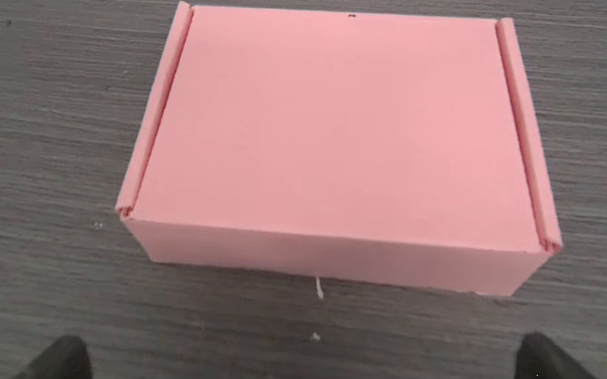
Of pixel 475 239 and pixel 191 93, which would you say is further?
pixel 191 93

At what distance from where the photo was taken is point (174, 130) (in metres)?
0.176

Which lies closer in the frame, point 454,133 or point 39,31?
point 454,133

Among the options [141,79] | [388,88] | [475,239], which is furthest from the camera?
[141,79]

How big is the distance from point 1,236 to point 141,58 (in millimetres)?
109

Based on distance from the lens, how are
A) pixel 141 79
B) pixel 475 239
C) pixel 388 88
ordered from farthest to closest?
pixel 141 79 → pixel 388 88 → pixel 475 239

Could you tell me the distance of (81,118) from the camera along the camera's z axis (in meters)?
0.231

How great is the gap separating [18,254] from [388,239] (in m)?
0.162

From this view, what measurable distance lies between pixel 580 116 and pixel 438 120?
0.315 ft

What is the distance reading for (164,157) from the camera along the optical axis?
0.170 metres

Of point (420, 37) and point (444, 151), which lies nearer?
point (444, 151)

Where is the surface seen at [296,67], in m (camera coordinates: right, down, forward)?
(-0.003, -0.051, 0.189)

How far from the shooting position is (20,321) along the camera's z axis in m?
0.189

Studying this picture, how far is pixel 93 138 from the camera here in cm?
22.6

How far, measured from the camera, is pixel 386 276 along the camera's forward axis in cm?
18.4

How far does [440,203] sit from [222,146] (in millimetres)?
83

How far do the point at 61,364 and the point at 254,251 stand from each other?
8.8 cm

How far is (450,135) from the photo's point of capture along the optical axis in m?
0.172

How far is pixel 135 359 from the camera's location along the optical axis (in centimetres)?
18.2

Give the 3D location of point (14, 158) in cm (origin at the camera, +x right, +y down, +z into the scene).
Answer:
(-14.6, -1.6, 22.2)

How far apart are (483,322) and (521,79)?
9.2cm

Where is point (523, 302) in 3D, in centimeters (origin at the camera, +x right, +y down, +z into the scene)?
(8.7, 4.0, 18.6)

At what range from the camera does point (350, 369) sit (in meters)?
0.179
